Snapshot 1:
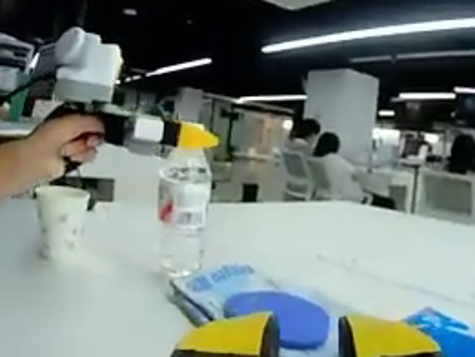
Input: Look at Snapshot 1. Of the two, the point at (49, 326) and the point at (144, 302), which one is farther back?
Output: point at (144, 302)
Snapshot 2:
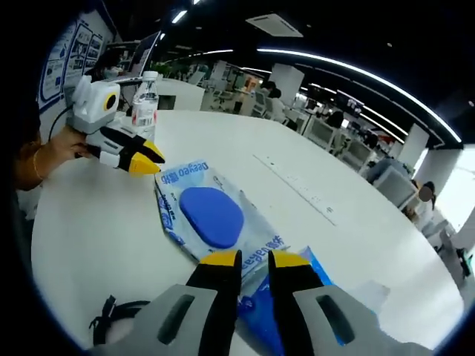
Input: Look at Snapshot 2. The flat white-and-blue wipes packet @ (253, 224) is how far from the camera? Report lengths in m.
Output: 0.22
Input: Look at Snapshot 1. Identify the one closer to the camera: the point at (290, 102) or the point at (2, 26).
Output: point at (2, 26)
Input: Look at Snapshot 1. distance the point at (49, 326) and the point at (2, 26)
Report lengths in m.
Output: 1.45
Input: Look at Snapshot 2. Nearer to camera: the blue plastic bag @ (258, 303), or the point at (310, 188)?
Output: blue plastic bag @ (258, 303)
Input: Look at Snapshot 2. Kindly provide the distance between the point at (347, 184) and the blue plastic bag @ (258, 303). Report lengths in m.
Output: 0.58
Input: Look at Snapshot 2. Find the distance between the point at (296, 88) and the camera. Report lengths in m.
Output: 4.71
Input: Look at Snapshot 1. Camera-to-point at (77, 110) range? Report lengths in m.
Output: 0.38
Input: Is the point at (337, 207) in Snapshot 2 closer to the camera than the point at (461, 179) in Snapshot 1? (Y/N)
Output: Y
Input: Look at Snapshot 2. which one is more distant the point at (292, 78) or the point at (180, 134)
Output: point at (292, 78)
